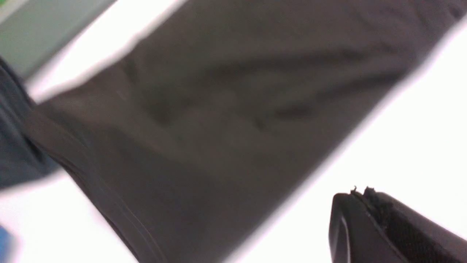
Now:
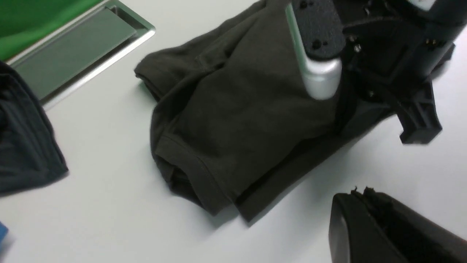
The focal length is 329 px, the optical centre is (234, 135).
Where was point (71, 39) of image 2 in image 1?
out of view
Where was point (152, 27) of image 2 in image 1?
out of view
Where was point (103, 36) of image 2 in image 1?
out of view
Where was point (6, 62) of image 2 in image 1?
out of view
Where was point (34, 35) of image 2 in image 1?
out of view
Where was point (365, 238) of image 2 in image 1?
on the gripper
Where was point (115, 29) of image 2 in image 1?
out of view
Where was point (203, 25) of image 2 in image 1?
out of view
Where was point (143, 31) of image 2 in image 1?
out of view
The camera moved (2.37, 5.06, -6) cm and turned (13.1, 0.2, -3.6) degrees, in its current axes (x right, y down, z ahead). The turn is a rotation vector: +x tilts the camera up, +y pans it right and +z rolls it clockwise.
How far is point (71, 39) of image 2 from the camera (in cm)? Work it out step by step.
In image 1: out of view, so can't triangulate
Depth by eye: about 48.0 cm
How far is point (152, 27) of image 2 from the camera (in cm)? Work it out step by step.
In image 1: out of view, so can't triangulate
Depth by eye: about 47.5 cm
